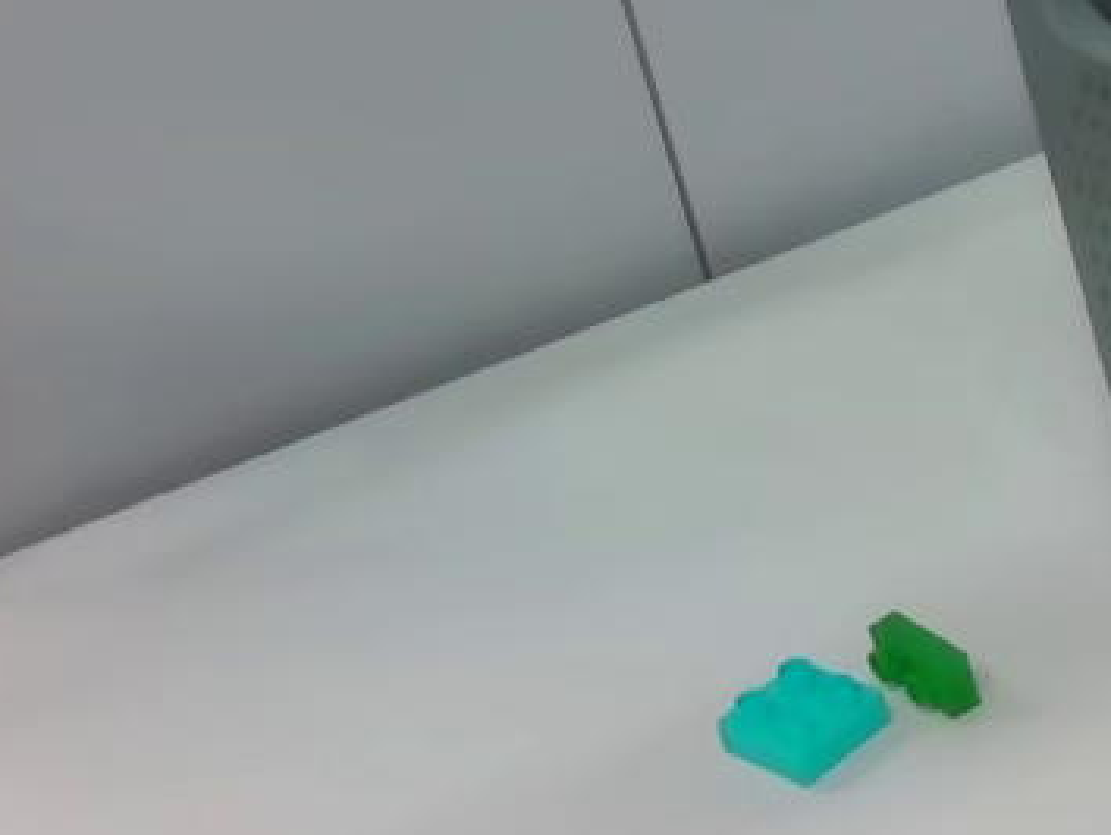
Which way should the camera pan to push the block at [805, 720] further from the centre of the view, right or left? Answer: left
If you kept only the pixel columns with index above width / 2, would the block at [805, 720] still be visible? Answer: yes
